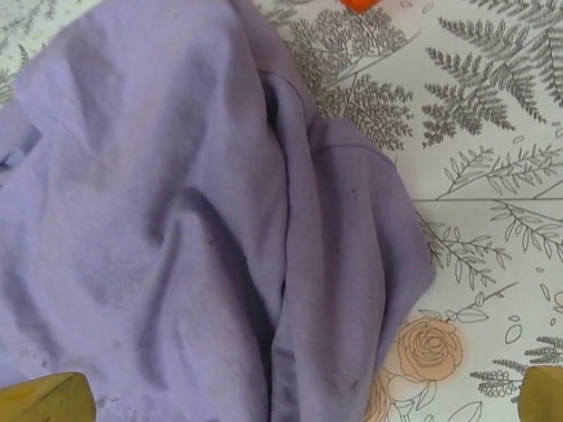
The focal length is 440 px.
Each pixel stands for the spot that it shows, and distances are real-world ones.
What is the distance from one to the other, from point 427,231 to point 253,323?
88 millimetres

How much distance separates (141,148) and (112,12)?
8.4 centimetres

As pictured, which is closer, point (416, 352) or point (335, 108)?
point (416, 352)

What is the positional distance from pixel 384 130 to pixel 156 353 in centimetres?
15.3

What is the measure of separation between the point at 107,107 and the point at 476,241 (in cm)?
17.3

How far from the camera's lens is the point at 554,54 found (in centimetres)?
19.5

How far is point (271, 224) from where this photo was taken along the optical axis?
18.1 cm

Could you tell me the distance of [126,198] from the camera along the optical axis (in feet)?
0.596

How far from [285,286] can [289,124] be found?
70 millimetres

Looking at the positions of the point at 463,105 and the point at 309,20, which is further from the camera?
the point at 309,20

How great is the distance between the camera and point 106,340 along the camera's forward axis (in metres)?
0.199

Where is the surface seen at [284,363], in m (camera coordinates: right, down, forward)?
(0.001, 0.062, 0.175)

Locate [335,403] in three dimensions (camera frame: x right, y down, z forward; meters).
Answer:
(0.019, 0.068, 0.151)

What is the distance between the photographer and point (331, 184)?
0.622 ft

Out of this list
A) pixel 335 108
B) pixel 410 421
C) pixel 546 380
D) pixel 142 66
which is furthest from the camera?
pixel 335 108

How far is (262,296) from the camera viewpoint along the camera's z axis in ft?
0.611

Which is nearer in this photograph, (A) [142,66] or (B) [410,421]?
(B) [410,421]

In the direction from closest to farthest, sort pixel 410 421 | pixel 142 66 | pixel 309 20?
pixel 410 421, pixel 142 66, pixel 309 20

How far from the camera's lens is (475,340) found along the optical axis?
0.174m

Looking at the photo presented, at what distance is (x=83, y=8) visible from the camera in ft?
1.115

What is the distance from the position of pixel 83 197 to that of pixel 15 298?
0.324 ft

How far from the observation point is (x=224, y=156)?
18.0cm

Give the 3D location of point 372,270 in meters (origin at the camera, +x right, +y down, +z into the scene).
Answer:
(0.038, 0.024, 0.176)
